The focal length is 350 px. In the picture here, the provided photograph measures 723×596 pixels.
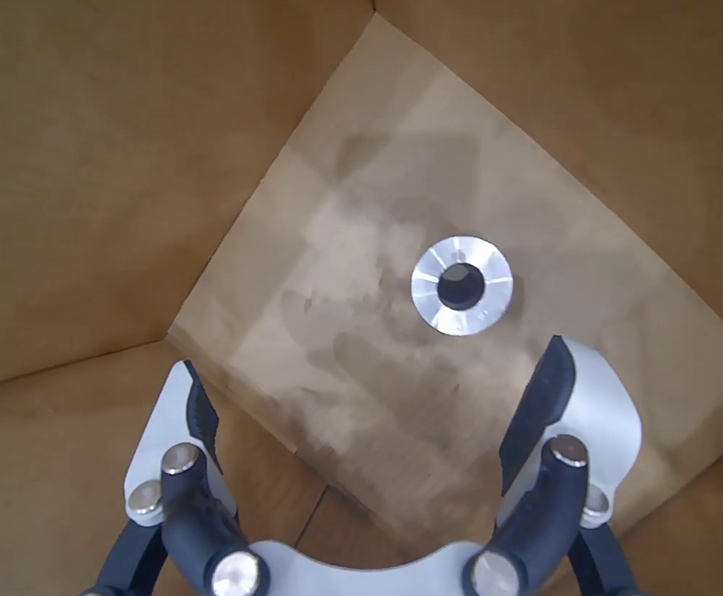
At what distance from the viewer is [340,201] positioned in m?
0.188

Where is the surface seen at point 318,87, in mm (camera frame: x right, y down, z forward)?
(-22, -103, 177)

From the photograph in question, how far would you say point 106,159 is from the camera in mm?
118

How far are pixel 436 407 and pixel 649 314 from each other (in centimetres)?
11.9

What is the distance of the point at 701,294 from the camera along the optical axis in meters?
0.147

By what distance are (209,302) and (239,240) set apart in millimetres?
43

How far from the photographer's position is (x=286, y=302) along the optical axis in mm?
202

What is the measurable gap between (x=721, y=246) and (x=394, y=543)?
0.221 m

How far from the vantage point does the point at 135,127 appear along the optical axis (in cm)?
11.8

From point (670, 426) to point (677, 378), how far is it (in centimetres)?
2.7

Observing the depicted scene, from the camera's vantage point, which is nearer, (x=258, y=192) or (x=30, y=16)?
(x=30, y=16)

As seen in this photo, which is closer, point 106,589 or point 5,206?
point 106,589

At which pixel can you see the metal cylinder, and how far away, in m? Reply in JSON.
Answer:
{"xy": [463, 283], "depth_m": 0.168}

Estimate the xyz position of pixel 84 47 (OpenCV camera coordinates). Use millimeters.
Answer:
(-71, -64, 91)

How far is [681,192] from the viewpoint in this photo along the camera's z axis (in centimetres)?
10.2

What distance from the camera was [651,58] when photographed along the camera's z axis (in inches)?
2.88

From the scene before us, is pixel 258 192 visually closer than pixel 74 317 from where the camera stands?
No

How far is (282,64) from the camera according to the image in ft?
0.488
